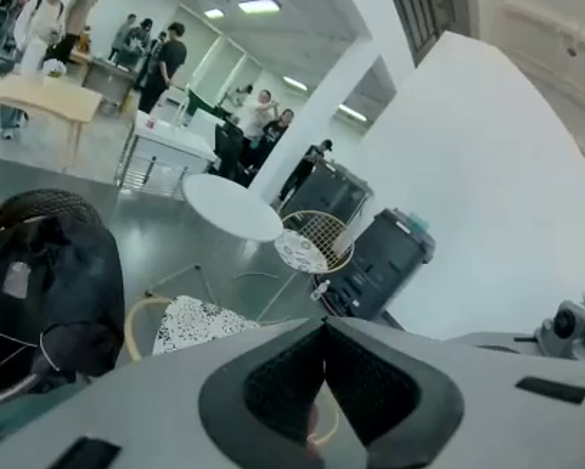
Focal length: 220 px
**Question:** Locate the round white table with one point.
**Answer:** (232, 208)

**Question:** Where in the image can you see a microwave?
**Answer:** The camera can't see the microwave from here.

